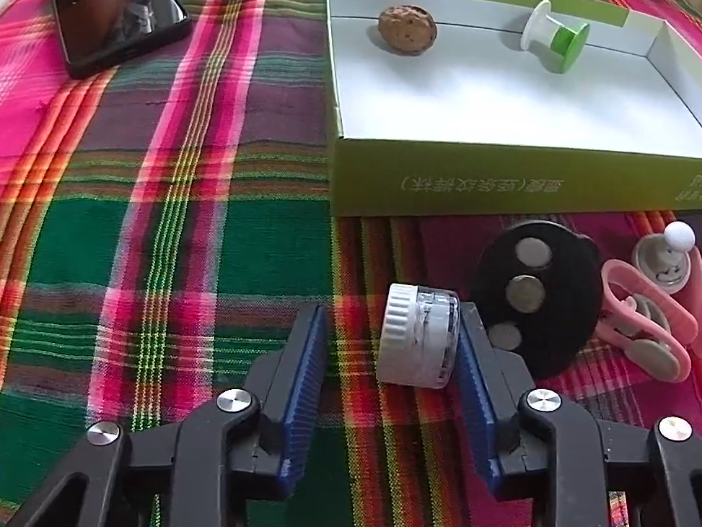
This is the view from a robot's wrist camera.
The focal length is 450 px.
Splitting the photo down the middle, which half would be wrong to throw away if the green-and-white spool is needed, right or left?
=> right
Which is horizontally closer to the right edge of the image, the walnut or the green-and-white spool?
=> the green-and-white spool
